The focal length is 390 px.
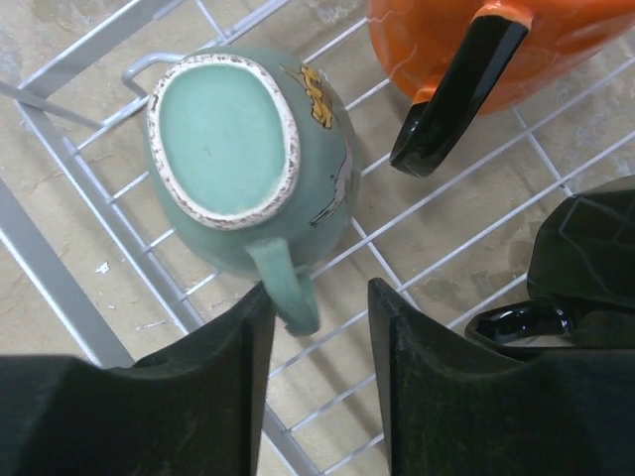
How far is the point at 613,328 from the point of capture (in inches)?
4.56

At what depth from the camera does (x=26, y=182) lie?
219mm

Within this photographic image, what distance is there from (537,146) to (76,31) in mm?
260

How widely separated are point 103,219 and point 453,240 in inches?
6.83

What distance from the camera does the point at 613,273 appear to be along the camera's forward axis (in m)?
0.127

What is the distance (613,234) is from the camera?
0.438 feet

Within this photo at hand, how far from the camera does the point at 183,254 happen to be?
0.220 meters

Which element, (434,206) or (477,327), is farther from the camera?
(434,206)

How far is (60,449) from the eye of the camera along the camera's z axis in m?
0.032

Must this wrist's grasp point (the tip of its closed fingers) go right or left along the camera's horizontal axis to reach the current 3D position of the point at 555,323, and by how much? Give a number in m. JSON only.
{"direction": "right", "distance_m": 0.089}

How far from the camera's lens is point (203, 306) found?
8.75 inches

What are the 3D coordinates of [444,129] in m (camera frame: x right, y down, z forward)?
(0.036, -0.034, 0.114)

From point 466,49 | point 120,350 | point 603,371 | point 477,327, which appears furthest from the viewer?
point 477,327

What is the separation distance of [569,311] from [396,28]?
0.399 ft

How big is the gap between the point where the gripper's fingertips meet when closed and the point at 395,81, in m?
0.092

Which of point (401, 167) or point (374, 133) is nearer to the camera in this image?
point (401, 167)

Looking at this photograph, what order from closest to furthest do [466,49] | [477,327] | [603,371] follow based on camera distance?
[603,371], [466,49], [477,327]

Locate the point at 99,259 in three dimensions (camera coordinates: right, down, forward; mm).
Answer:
(-129, 9, 221)

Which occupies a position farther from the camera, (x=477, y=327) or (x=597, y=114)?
(x=597, y=114)

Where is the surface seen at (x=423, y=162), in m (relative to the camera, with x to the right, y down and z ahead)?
(0.033, -0.027, 0.128)

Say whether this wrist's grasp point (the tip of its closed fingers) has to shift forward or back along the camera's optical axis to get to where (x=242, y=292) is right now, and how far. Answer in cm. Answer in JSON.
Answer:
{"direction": "forward", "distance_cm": 7.1}

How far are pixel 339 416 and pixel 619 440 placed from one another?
21.3 centimetres

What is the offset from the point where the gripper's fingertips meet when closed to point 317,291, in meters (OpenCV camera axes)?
(-0.002, 0.011, 0.071)

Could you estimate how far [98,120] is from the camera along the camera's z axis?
0.215 m

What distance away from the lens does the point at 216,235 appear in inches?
4.58

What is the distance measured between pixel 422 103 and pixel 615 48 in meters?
0.142
